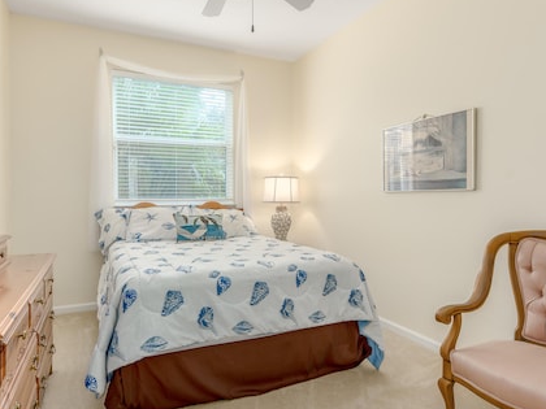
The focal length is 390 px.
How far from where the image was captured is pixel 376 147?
10.9 feet

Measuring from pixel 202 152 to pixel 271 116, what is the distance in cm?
93

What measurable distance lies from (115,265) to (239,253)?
810 mm

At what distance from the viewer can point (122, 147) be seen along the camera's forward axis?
3.70 m

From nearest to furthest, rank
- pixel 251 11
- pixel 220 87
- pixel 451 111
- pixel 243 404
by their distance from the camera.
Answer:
pixel 243 404 → pixel 451 111 → pixel 251 11 → pixel 220 87

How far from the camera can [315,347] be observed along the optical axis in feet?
7.84

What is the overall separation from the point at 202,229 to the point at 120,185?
3.42 feet

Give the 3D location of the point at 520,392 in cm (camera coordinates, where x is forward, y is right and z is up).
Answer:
(164, 95, -72)

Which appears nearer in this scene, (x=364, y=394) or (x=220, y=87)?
(x=364, y=394)

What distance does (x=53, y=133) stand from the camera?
133 inches

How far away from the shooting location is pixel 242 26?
11.5 ft

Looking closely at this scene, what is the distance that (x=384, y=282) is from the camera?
335cm

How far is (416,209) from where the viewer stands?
2.97 metres

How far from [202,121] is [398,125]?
6.59 ft

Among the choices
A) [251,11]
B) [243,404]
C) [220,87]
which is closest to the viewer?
[243,404]

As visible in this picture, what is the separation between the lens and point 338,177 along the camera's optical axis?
3.81m

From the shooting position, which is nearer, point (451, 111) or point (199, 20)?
point (451, 111)

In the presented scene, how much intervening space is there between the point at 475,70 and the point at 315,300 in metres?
1.74

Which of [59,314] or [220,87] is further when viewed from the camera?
[220,87]

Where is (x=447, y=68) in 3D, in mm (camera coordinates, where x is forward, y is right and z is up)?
(2678, 1175, 931)

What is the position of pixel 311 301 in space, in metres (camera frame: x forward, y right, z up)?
(2.34, 0.21, -0.56)

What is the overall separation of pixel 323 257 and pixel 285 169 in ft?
7.14

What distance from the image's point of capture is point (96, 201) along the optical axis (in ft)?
11.4
